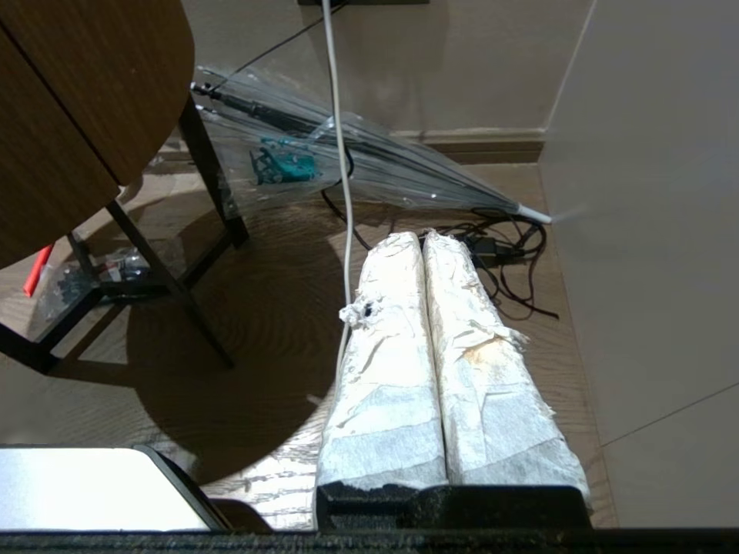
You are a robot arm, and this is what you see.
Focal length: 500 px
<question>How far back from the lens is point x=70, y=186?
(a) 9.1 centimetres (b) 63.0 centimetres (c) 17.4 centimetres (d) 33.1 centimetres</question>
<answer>(d)</answer>
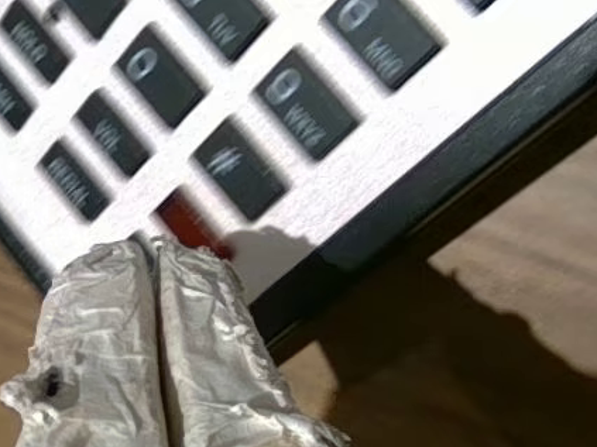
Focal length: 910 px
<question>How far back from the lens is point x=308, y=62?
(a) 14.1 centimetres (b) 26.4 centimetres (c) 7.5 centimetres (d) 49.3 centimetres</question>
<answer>(a)</answer>
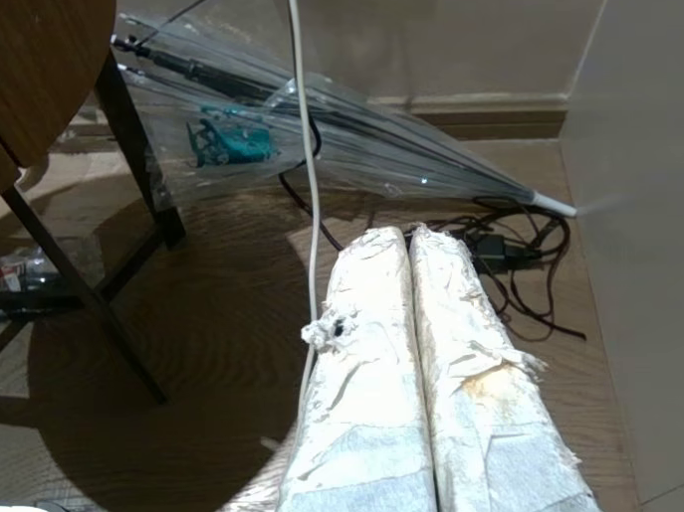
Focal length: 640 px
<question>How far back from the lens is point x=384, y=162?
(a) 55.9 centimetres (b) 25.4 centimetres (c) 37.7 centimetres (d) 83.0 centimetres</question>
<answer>(d)</answer>
